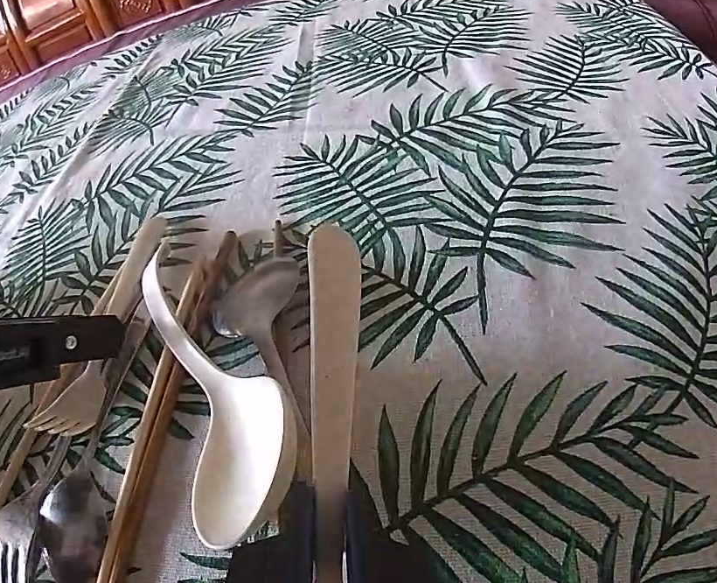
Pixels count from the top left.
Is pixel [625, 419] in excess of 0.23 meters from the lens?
no
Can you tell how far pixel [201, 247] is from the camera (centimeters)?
27
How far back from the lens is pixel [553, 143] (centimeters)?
27
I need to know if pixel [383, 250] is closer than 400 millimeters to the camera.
yes
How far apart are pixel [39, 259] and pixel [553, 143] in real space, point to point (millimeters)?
311
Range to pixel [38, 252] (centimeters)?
31
